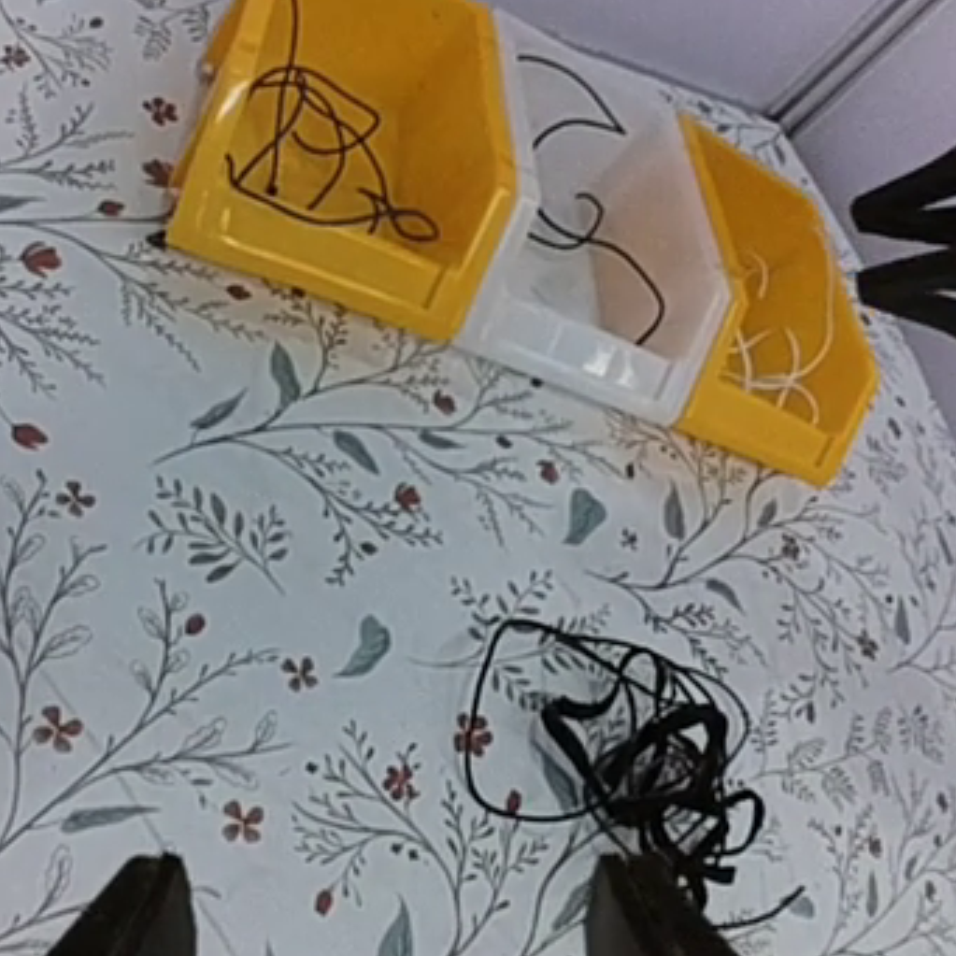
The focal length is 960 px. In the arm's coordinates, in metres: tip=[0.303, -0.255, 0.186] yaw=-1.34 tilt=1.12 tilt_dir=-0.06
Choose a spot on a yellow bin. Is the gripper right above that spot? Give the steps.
Yellow bin: pixel (346, 175)
Going straight down, the gripper lands at: (54, 931)
Offset right in the image ≈ 0.077 m
Offset up in the image ≈ 0.327 m
Image right, in the arm's axes = (cos(yaw), sin(yaw)) = (cos(-1.34), sin(-1.34)) = (0.229, -0.973)
Image up, in the arm's axes = (-sin(yaw), cos(yaw)) = (0.973, 0.229)
Move = offset right × image right + offset up × image up = 0.077 × (0.229, -0.973) + 0.327 × (0.973, 0.229) = (0.336, 0.000) m
Goal = tip + move = (0.303, -0.255) + (0.336, 0.000) = (0.639, -0.255) m
Distance to move = √(0.336² + 0.000²) = 0.336 m
Lined up (within 0.02 m)? 0.336 ≥ 0.02, so no
